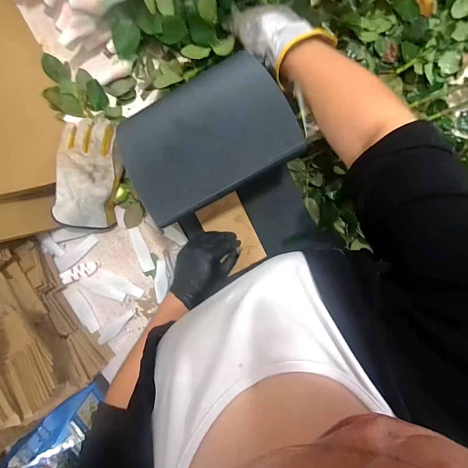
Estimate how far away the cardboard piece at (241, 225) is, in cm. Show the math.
Opposite edges: (215, 201), (249, 266)
Actual span ≈ 12.9 cm
Span in the image = √((249 − 215)² + (266 − 201)²) = 73 px
Focal length ≈ 290 px
Distance from the camera = focal length × actual span / span in the image = 290 × 12.9 / 73 = 51.2 cm
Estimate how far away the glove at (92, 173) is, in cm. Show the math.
Opposite edges: (92, 119), (83, 228)
Actual span ≈ 19.7 cm
Span in the image = √((92 − 83)² + (228 − 119)²) = 109 px
Distance from the camera = focal length × actual span / span in the image = 290 × 19.7 / 109 = 52.4 cm
